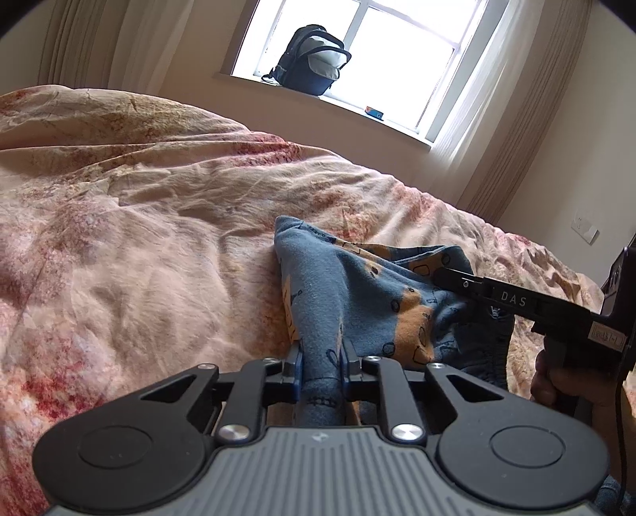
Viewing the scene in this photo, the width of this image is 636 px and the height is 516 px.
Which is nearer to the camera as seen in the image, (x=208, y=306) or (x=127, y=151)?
(x=208, y=306)

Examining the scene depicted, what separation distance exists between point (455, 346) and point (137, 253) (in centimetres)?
26.1

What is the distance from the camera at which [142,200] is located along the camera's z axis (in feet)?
0.846

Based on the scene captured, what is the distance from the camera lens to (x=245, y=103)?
4.487ft

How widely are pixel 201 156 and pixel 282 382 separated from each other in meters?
0.342

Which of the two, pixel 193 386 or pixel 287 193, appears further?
pixel 287 193

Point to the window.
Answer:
(398, 68)

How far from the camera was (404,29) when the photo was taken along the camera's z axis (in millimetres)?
1652

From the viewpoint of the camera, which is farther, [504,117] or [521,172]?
[521,172]

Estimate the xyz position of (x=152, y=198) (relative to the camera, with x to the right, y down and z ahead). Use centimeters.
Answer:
(-17.6, -8.0, 26.5)

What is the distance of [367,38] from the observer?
67.44 inches

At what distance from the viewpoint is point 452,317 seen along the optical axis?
21.1 cm

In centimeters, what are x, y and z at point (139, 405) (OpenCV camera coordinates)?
(-4.8, 3.4, 6.2)

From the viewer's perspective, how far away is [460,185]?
1.567 metres

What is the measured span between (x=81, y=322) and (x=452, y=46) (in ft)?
9.072

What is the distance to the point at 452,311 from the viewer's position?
213 mm

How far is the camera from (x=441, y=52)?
1759 millimetres

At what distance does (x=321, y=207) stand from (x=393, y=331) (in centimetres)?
22.5

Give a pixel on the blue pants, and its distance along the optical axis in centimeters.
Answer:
[358, 302], 19.0 centimeters

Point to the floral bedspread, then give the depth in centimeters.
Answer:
[139,246], 21.6 centimeters
